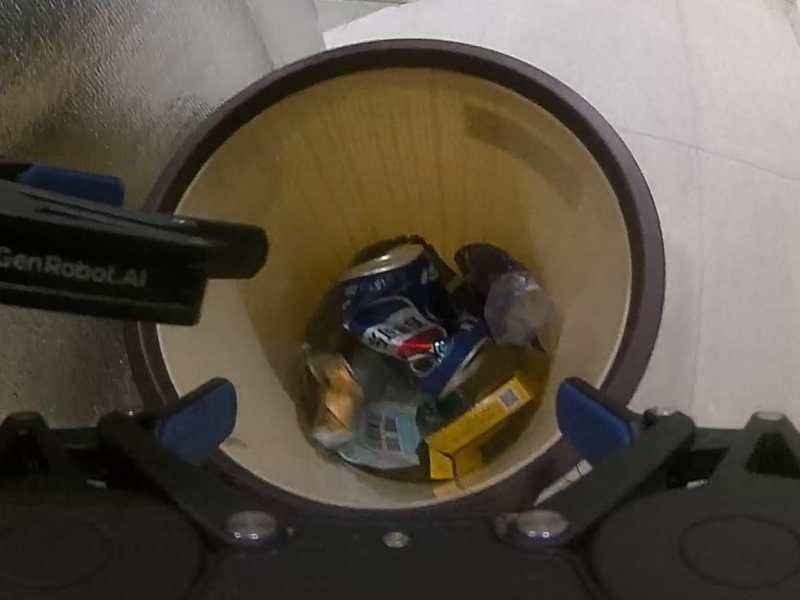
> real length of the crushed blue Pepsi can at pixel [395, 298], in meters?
About 0.104m, I think.
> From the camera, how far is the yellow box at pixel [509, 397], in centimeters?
Approximately 32.5cm.
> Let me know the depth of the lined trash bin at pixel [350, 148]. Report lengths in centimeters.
Estimated at 31.6cm.
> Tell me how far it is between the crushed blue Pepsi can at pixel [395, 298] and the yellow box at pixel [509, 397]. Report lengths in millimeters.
It's about 104mm.
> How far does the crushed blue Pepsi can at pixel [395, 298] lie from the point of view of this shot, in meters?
I'd say 0.333m.
